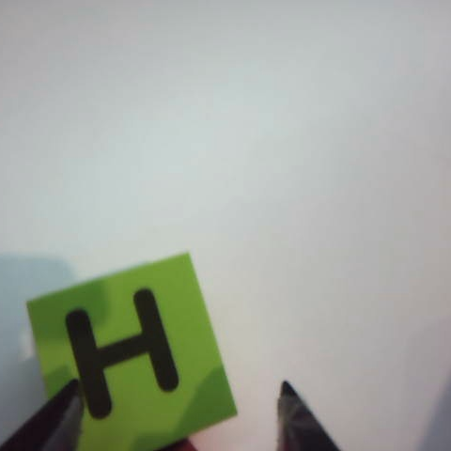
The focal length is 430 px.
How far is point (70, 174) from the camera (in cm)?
18.6
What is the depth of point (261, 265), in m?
0.193
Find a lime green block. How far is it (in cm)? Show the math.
Pixel: (130, 343)
Edge pixels: (46, 387), (215, 337)
Size in the image = √((215 - 46)² + (387 - 337)²) = 176 px
Actual size ≈ 4.9 cm
Depth = focal length × actual size / size in the image = 430 × 4.9 / 176 = 12.0 cm
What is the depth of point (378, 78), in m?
0.238
